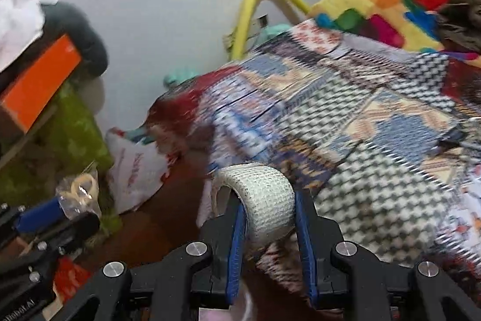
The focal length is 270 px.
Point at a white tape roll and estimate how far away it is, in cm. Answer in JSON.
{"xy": [265, 193], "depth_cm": 11.0}
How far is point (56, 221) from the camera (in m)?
0.157
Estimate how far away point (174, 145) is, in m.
0.717
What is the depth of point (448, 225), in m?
0.308
